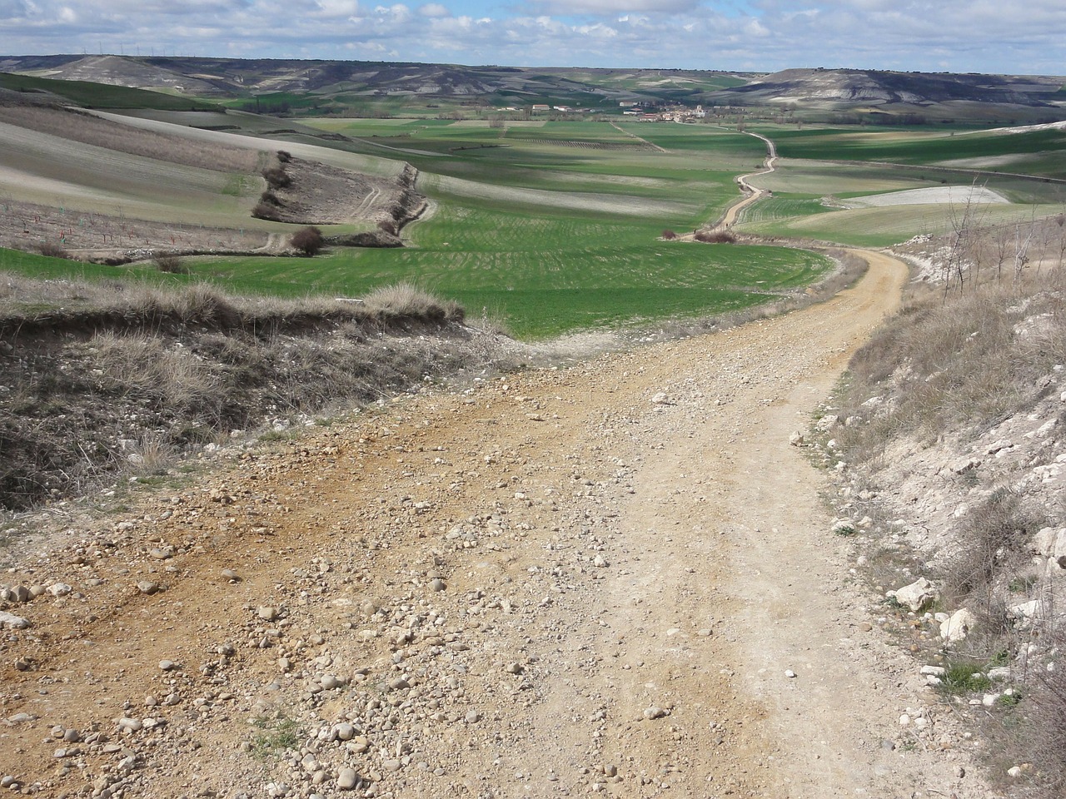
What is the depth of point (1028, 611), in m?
7.129
